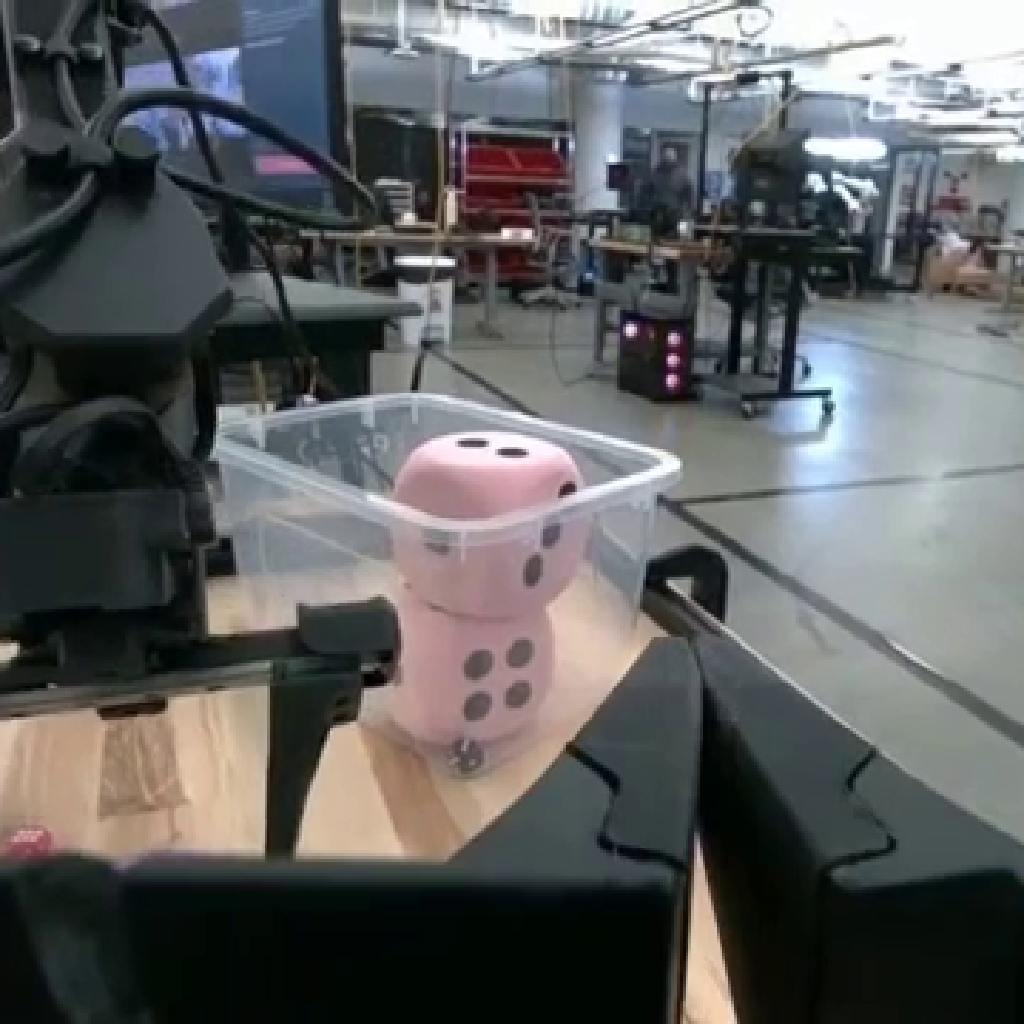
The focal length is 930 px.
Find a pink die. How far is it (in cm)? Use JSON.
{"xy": [467, 695], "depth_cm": 49.8}
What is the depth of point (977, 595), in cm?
289.4
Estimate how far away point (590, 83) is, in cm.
591.4
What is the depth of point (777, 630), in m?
2.580
